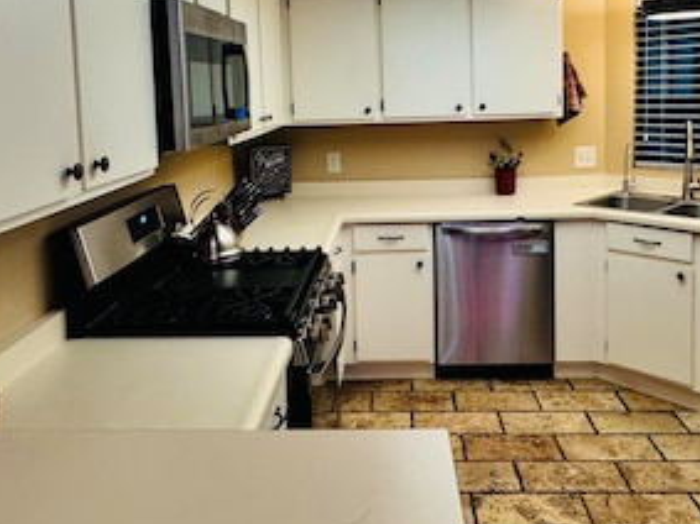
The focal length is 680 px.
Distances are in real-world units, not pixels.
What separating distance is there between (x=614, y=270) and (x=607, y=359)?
48cm

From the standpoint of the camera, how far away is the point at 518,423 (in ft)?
10.8

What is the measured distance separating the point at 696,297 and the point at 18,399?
2.83 meters

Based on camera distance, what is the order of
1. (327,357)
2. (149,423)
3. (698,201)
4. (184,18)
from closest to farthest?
(149,423)
(184,18)
(327,357)
(698,201)

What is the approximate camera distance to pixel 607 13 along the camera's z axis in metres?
3.74

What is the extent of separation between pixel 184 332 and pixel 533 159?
2.73m

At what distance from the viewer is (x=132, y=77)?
1641 millimetres

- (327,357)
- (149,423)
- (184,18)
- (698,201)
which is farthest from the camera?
(698,201)

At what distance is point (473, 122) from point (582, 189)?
765mm

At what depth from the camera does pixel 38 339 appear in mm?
1852

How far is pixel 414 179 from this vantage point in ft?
13.5

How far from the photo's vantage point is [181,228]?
110 inches

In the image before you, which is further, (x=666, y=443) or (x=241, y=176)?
(x=241, y=176)

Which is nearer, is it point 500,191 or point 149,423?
point 149,423

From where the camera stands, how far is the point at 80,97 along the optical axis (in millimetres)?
1393

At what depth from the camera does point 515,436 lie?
10.5 ft

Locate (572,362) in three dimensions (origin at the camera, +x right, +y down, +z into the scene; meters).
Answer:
(1.20, 0.50, 3.73)

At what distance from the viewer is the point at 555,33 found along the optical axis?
354 centimetres

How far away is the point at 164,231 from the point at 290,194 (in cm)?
169

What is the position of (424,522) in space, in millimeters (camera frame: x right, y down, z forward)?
(96, 316, 918)

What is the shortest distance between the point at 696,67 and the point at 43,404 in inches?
137

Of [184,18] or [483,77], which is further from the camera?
[483,77]

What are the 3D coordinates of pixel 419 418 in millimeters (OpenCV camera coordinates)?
(341, 716, 3417)
